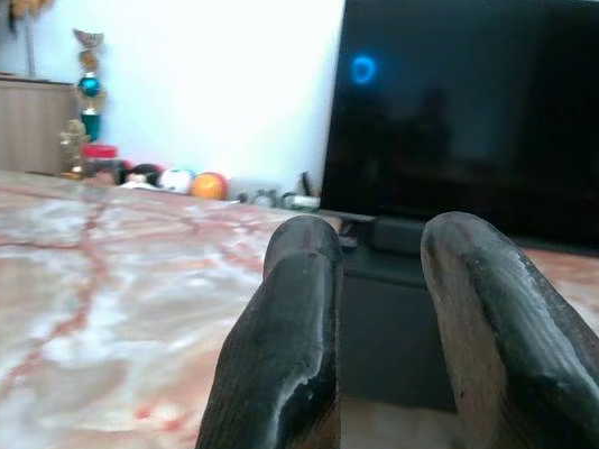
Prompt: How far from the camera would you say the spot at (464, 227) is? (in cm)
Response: about 8.8cm

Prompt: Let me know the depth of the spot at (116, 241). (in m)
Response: about 0.590m

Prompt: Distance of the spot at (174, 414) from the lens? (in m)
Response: about 0.286m

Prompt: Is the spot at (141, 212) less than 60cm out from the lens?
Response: no

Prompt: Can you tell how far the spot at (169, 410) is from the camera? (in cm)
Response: about 29.0cm

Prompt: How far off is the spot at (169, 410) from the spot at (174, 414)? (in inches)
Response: about 0.2in

